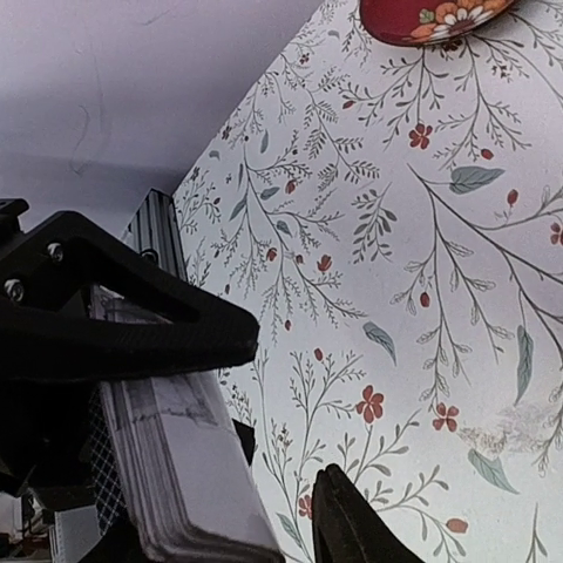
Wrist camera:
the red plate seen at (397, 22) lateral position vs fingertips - Right 11.5 centimetres
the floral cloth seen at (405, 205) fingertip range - 18.6 centimetres
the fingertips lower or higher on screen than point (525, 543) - Higher
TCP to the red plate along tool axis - 23.4 centimetres
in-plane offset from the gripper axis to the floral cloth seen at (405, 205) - Right 9.6 centimetres; up 3.3 centimetres
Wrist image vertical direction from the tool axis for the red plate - Up
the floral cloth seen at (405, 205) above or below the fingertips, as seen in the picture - Above
